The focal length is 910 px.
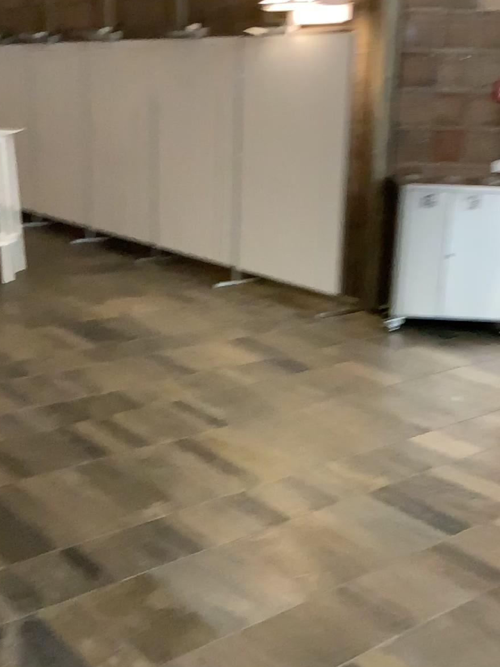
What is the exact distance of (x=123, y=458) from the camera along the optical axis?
3.90 metres

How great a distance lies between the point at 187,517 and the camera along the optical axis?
11.2ft

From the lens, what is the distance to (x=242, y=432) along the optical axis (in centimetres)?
424

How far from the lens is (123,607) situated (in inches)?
110

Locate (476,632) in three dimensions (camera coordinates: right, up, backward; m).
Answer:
(0.68, -0.90, -2.72)

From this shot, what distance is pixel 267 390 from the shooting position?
4831mm

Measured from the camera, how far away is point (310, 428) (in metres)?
4.32

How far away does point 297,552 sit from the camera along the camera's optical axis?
318 centimetres

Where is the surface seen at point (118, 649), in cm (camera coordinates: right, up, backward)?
(-37, -90, -258)

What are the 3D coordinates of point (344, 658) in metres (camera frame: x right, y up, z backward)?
(0.27, -0.93, -2.57)

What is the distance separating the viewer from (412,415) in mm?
4527

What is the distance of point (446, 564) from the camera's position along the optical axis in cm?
311
